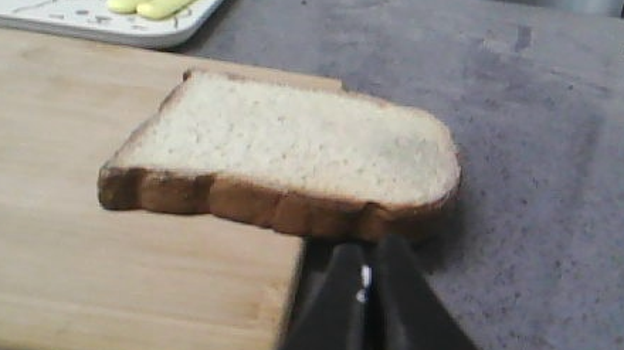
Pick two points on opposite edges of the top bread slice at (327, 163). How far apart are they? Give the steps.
Real span: about 13.6 cm
Opposite edges: (131, 136), (459, 182)
Apparent span = sqrt((459 - 131)^2 + (182 - 136)^2) = 331 px
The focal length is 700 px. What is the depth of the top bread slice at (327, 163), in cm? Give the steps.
Depth = focal length * real span / apparent span = 700 * 13.6 / 331 = 28.8 cm
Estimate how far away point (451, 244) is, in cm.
30.8
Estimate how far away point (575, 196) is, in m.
0.36
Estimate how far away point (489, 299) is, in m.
0.28
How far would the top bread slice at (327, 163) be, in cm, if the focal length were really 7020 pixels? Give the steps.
Depth = focal length * real span / apparent span = 7020 * 13.6 / 331 = 288.4 cm
